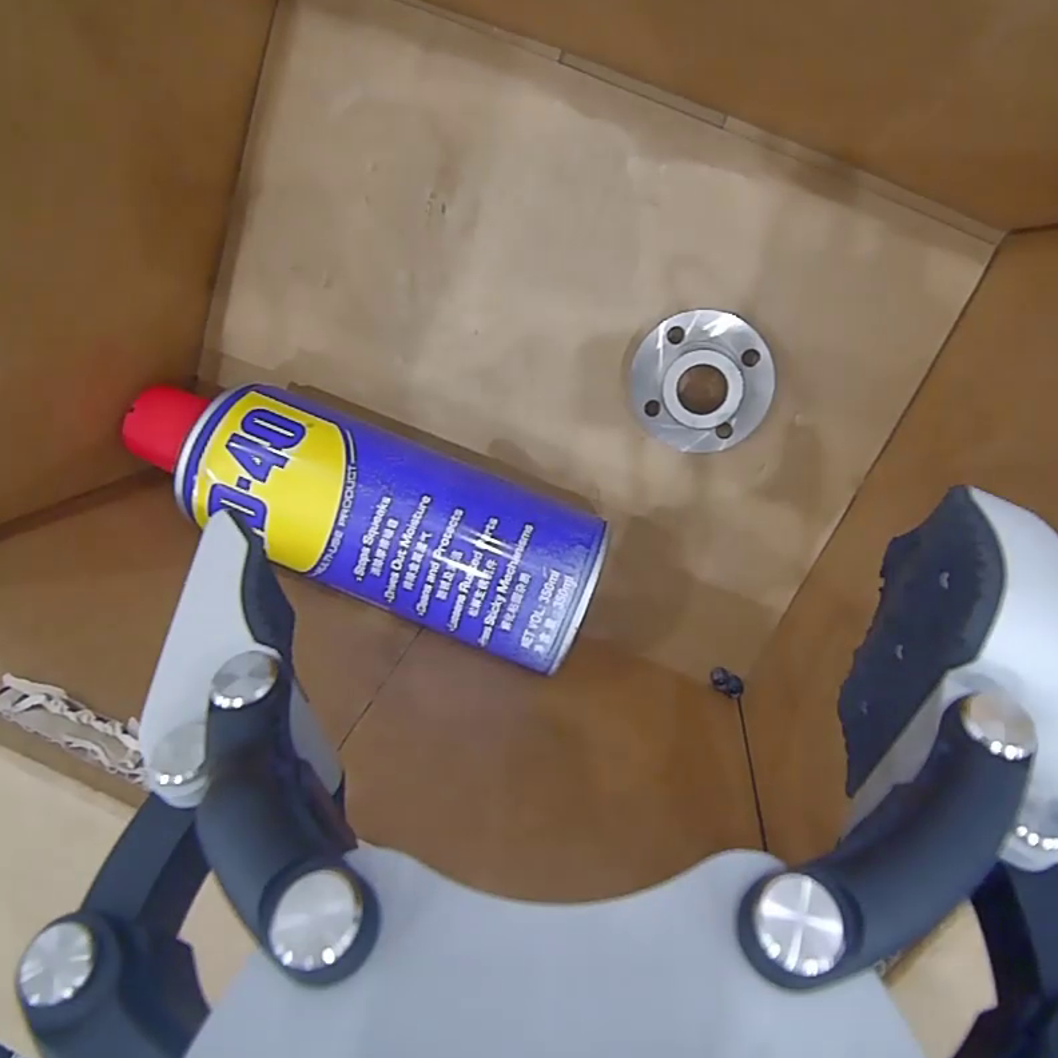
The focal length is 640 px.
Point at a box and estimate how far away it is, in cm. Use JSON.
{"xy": [398, 107], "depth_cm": 24.2}
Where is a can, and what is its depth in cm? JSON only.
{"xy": [486, 563], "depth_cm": 22.6}
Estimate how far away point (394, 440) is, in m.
0.247
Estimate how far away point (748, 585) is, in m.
0.285
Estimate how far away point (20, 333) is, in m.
0.191
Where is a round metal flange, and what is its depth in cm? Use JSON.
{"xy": [700, 381], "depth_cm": 25.1}
